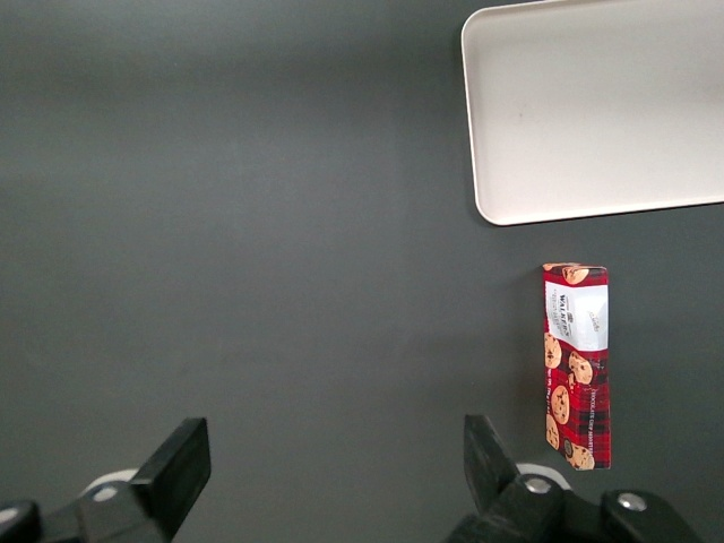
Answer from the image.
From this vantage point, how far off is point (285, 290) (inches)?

22.8

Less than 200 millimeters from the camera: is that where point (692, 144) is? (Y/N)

N

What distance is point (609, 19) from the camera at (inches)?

21.3

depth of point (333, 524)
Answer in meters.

0.604

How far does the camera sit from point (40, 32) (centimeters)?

56.2

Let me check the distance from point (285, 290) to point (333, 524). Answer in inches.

13.0

